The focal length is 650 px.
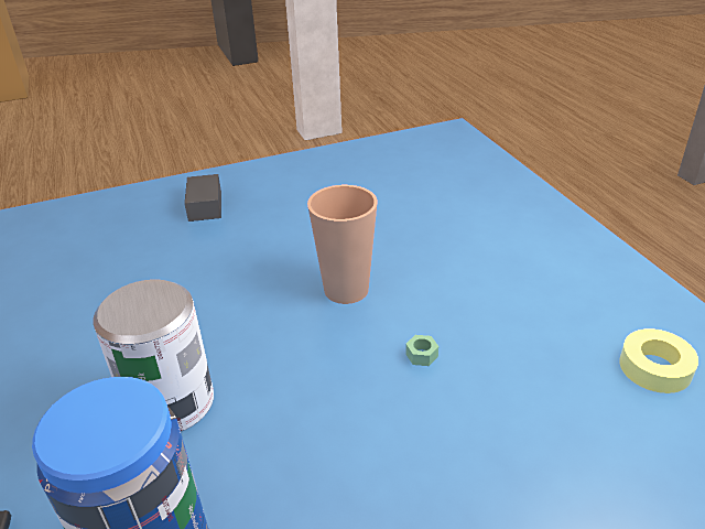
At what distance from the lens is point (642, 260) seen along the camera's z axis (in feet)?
2.294

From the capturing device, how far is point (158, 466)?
35.2cm

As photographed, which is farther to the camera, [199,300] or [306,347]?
[199,300]

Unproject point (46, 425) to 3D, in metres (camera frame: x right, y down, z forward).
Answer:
(-0.167, 0.088, 0.354)

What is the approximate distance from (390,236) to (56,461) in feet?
1.574

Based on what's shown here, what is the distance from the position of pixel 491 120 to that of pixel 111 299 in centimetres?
254.6

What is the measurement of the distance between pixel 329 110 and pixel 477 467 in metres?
2.336

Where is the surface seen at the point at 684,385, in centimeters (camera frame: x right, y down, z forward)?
(28.1, 10.2, 54.7)

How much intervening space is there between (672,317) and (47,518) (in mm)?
568

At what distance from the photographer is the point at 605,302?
2.118 feet

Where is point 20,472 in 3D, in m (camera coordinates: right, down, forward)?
(-0.259, 0.162, 0.504)

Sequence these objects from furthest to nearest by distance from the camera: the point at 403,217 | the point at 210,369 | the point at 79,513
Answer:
the point at 403,217
the point at 210,369
the point at 79,513

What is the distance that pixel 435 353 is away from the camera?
0.583 metres

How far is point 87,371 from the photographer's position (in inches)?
23.21

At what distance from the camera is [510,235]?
2.447 feet

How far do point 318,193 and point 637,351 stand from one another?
1.056 ft

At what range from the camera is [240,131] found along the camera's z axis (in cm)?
281.3

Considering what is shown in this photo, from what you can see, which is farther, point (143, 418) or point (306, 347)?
point (306, 347)

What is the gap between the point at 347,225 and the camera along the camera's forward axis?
23.17 inches

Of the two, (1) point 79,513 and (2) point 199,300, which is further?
(2) point 199,300

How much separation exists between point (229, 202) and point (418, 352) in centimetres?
36.3

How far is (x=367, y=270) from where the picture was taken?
25.25 inches

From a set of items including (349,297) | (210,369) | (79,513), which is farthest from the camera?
(349,297)
